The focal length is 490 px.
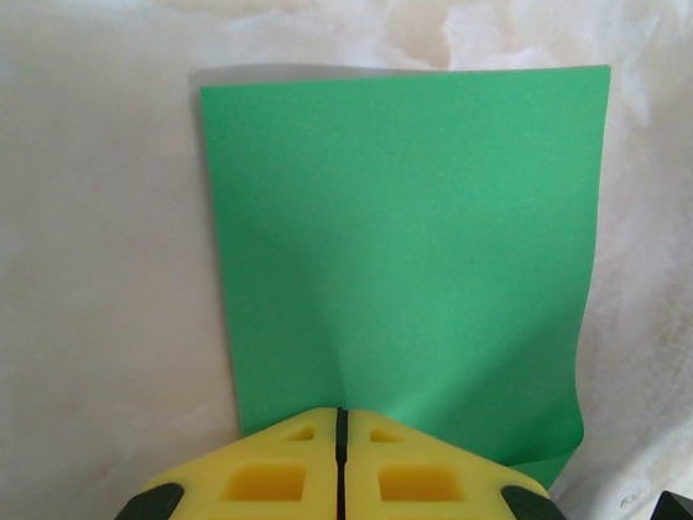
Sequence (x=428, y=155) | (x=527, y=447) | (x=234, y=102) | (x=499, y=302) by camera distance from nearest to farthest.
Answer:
(x=234, y=102) → (x=428, y=155) → (x=499, y=302) → (x=527, y=447)

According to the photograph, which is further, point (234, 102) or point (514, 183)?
point (514, 183)

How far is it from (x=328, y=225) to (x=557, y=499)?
129 mm

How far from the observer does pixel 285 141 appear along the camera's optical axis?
74 millimetres

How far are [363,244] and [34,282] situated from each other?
50 millimetres

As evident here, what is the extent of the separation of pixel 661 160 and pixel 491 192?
66 millimetres

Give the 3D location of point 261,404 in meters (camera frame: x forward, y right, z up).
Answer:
(0.084, -0.015, -0.025)

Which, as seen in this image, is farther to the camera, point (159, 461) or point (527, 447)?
point (527, 447)

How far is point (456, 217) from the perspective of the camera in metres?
0.097

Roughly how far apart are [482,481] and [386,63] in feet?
0.213

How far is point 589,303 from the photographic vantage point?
0.133 metres

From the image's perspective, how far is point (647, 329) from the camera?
0.510 feet

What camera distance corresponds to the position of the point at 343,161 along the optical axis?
0.080 metres

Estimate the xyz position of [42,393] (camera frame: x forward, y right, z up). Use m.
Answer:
(0.065, -0.042, -0.018)

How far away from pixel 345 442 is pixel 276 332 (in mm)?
21

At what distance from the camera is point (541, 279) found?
0.118m

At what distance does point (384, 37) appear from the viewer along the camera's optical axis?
7.8 cm

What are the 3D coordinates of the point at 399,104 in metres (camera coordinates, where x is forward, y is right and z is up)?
(0.083, 0.009, 0.027)

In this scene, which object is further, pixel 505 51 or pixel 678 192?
pixel 678 192

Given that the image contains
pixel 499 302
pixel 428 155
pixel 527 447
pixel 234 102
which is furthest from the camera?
pixel 527 447

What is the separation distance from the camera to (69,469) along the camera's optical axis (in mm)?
70

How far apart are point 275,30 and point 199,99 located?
0.015 meters

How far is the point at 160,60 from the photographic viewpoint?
6.2cm
